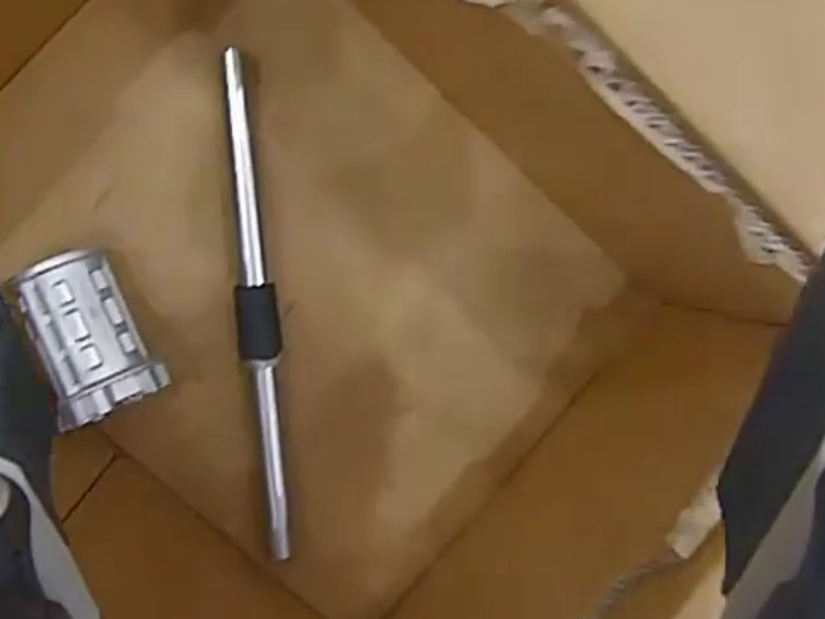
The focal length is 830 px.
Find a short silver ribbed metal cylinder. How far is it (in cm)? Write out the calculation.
Pixel: (83, 340)
Endpoints: (61, 255), (116, 408)
Apparent span = √((116 − 61)² + (408 − 255)²) = 163 px
True span ≈ 6.3 cm
Distance = focal length × true span / apparent span = 830 × 6.3 / 163 = 32.1 cm
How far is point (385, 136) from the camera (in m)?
0.38
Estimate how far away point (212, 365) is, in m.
0.37
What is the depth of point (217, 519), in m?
0.37
